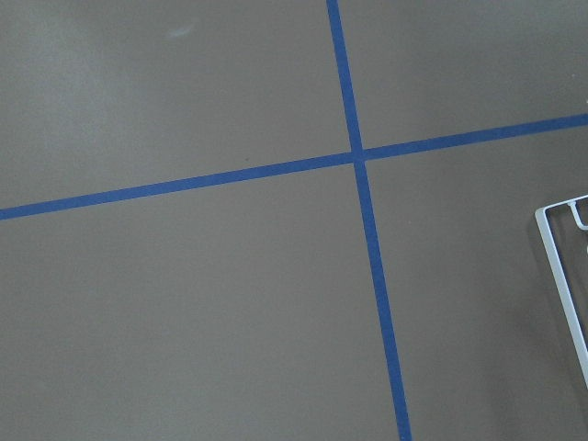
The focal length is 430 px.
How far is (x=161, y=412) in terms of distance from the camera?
36.9 centimetres

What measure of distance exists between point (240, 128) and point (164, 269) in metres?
0.14

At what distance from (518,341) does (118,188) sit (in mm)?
371

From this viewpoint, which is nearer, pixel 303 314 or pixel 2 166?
pixel 303 314

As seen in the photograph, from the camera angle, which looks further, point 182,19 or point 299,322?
point 182,19

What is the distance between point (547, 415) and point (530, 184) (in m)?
0.19

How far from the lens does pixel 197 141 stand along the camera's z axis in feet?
1.27

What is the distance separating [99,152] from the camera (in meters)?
0.40

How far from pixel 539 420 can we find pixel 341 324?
0.17 meters

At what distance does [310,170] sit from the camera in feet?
1.24

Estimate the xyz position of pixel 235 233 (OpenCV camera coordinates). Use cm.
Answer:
(-5.2, 1.0, 37.8)

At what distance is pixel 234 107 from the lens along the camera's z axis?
38.9cm

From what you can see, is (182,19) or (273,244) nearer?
(273,244)

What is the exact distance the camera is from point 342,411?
358 mm

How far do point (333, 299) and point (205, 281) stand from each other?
114 millimetres

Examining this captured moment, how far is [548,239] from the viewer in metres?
0.35

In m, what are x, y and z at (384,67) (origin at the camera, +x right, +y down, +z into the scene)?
(0.081, -0.138, 0.381)

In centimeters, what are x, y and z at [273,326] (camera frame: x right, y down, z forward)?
(-1.8, 9.0, 36.8)

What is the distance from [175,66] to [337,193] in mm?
192

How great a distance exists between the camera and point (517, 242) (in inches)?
14.08

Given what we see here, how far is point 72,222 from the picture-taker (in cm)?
39.1
